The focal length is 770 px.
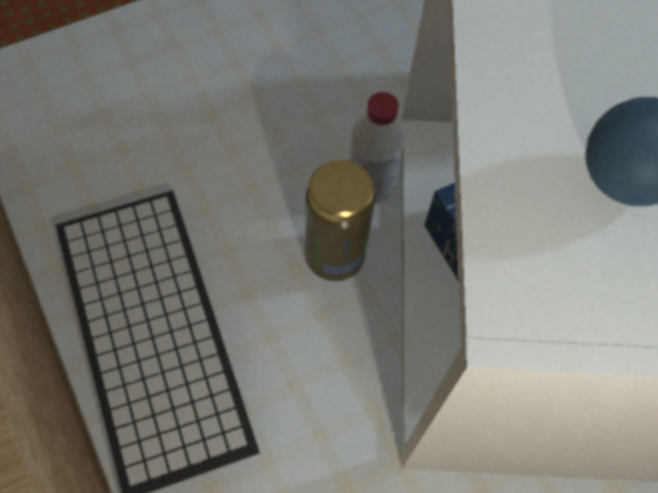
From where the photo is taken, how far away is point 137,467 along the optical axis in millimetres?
698

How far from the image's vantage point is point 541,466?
26.94 inches

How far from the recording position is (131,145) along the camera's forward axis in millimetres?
875

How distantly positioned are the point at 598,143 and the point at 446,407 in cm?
19.9

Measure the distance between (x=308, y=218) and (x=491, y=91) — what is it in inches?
9.45

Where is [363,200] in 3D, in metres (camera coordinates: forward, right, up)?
(0.687, 0.031, 0.041)

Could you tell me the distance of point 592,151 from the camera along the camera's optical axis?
18.52 inches

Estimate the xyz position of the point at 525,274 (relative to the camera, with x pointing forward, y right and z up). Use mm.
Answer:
(474, 120, -17)

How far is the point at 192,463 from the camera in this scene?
2.302 feet

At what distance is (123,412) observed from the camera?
2.363 ft

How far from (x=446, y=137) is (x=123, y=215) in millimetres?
367

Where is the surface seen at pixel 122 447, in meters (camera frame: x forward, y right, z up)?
(0.708, -0.193, -0.187)

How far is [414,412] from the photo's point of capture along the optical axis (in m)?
0.730

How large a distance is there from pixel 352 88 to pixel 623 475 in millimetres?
513

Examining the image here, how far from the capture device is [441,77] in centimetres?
81.4

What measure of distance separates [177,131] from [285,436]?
37.5 cm

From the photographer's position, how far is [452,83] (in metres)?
0.553
